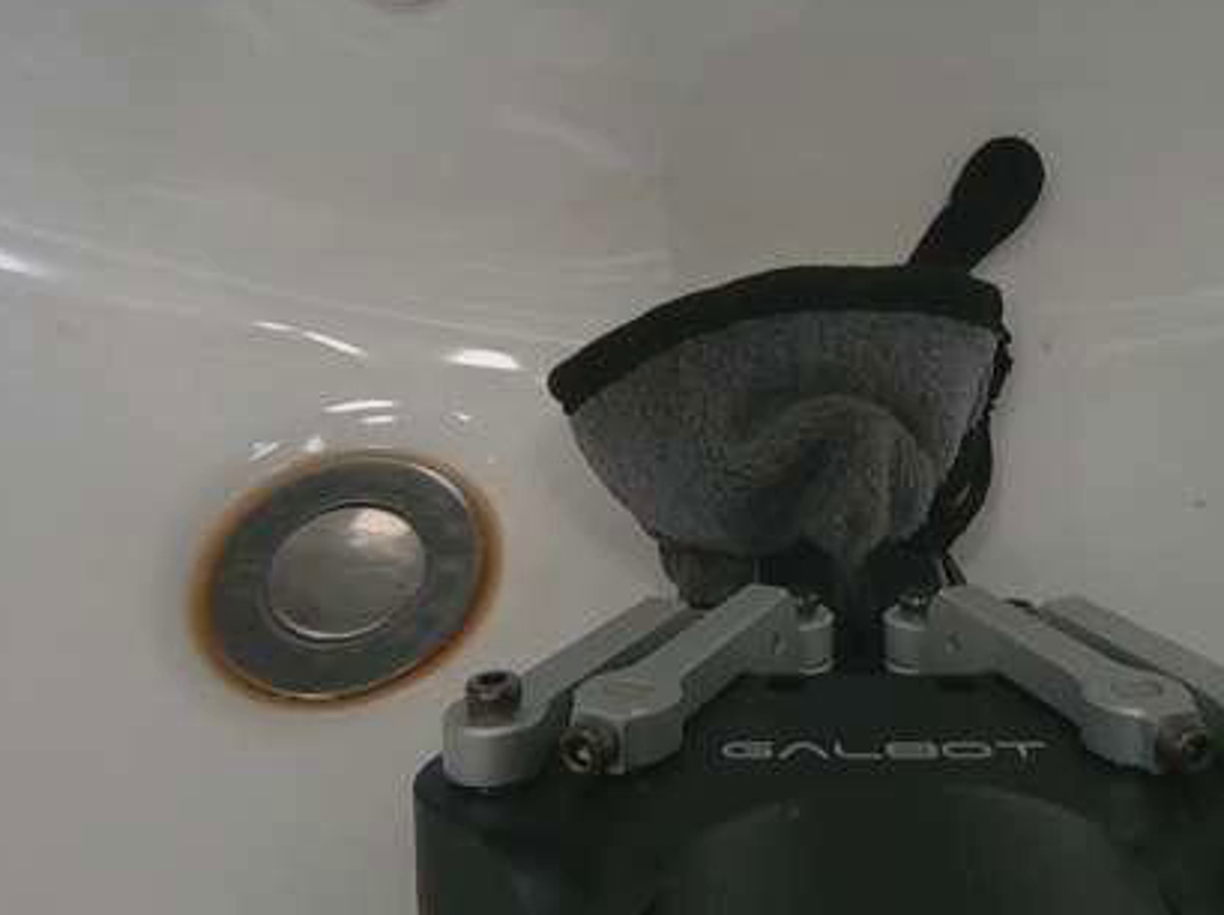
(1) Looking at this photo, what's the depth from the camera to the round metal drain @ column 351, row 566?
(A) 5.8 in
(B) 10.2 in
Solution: (B) 10.2 in
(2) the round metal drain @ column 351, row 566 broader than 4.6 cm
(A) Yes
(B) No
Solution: (A) Yes
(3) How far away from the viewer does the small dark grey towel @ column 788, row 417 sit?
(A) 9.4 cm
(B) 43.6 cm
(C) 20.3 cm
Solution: (C) 20.3 cm
